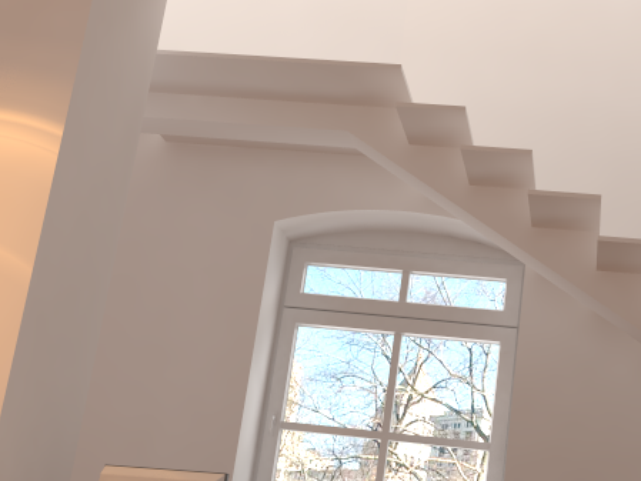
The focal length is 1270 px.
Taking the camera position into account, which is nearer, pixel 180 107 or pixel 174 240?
pixel 180 107

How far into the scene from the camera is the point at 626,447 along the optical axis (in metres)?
5.85

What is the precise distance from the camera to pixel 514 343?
643cm

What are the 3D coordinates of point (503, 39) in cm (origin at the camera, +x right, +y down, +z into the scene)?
(96, -106, 659)

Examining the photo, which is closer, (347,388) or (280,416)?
(280,416)

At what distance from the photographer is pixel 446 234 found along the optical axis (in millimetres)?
6670

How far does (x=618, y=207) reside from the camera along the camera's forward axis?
6198mm

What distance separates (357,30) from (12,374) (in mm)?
3040

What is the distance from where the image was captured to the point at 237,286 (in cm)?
647

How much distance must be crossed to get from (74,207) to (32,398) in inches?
28.9

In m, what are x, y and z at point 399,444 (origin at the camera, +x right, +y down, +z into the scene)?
(0.51, 1.32, 8.18)

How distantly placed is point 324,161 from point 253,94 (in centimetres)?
75

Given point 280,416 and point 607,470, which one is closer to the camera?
point 607,470

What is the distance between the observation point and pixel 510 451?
596 cm

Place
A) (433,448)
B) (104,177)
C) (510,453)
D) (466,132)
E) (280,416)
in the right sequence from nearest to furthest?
(104,177), (466,132), (510,453), (280,416), (433,448)

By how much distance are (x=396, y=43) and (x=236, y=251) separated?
4.57 ft

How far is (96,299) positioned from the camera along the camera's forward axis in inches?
203

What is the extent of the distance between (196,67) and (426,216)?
1440 millimetres

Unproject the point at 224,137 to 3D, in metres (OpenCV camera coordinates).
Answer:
(-0.46, -0.50, 6.21)

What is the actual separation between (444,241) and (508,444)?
1.23 m

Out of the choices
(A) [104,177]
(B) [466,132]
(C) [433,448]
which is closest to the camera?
(A) [104,177]

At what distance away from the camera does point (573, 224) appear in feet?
17.9

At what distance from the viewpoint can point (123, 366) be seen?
254 inches
